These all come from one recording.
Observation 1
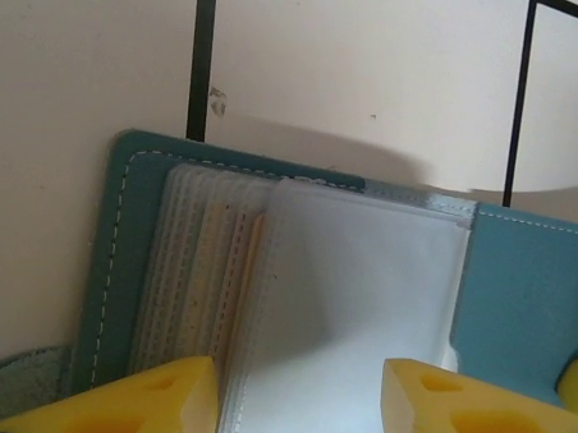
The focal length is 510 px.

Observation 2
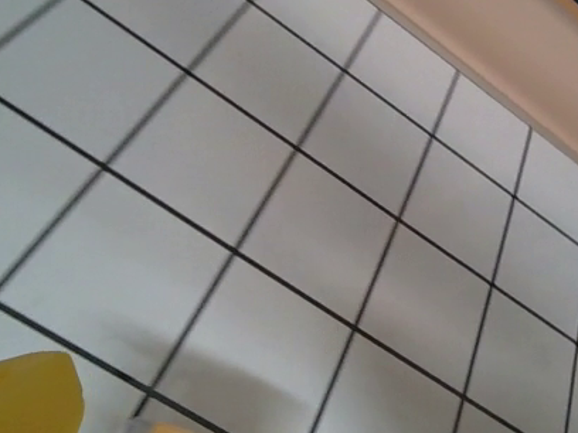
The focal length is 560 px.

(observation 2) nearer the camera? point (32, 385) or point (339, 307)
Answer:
point (32, 385)
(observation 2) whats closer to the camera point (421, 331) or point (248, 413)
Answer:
point (248, 413)
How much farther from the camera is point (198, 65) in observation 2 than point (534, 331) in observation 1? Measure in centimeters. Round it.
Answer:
27 cm
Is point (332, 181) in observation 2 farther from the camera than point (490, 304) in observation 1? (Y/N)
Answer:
Y
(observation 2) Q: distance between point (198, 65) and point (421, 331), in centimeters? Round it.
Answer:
26 cm
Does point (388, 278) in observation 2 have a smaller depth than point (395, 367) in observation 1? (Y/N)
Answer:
N
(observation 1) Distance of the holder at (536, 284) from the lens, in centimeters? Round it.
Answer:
15 cm
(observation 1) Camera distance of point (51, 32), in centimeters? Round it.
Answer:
8 cm
